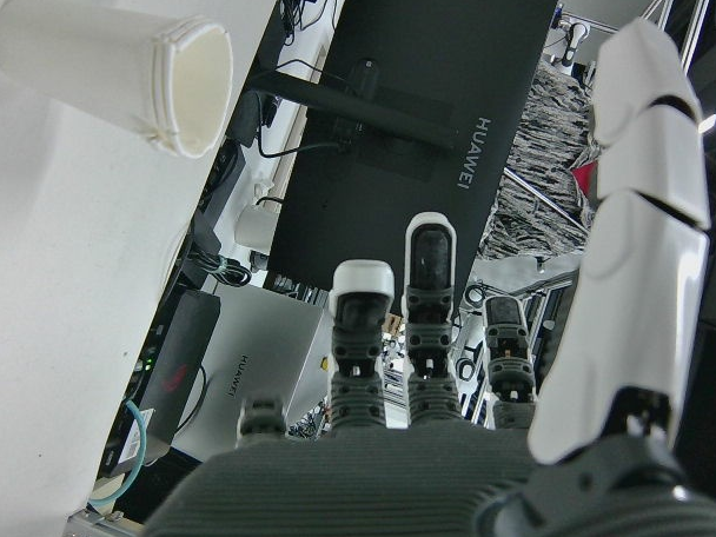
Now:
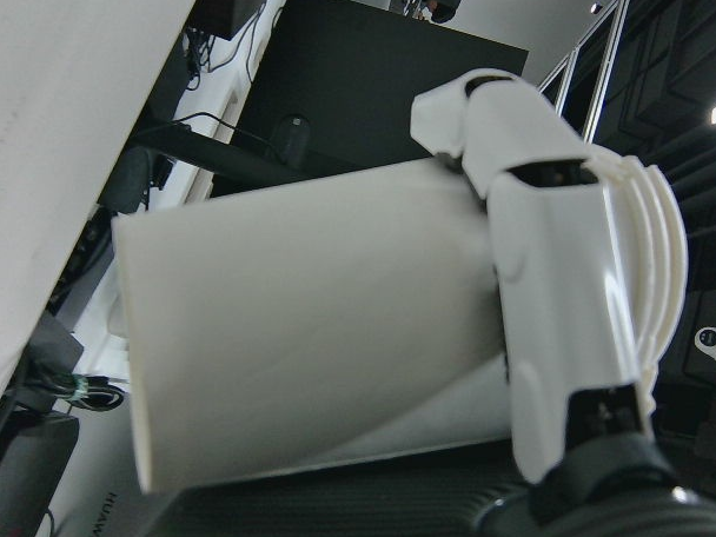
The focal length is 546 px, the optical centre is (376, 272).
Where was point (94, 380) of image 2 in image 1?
[231, 262]
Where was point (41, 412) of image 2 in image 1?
[196, 287]
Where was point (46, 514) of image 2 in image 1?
[200, 368]
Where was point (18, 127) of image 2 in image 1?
hidden
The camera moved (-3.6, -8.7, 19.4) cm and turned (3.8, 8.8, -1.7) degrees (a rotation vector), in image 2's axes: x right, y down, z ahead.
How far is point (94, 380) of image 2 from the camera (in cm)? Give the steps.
In image 1: (231, 262)
Lens distortion: small
Without the rotation = (231, 262) rotated by (-3.8, -8.8, 1.7) degrees = (136, 293)
Shift in y = 293 − 380 = -87 px
Pixels from centre = 293 − 272 = 21 px
Depth = (focal length × move down − pixels from centre × move ahead) ÷ shift = (546 × (-8.7) − 21 × 19.4) ÷ (-87) = (-4750.2 − 407.4) ÷ (-87) = -5157.6 ÷ (-87) = 59.3 cm
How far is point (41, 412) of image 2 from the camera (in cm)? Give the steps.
In image 1: (196, 287)
Lens distortion: small
Without the rotation = (196, 287) rotated by (-3.8, -8.8, 1.7) degrees = (95, 319)
Shift in y = 319 − 412 = -93 px
Pixels from centre = 319 − 272 = 47 px
Depth = (focal length × move down − pixels from centre × move ahead) ÷ shift = (546 × (-8.7) − 47 × 19.4) ÷ (-93) = (-4750.2 − 911.8) ÷ (-93) = -5662 ÷ (-93) = 60.9 cm
